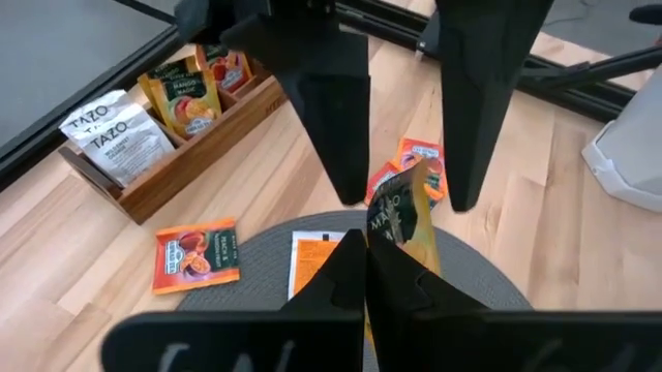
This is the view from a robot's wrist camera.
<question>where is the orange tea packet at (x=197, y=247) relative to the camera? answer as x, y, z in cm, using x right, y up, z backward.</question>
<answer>[-13.2, -5.7, -32.3]</answer>
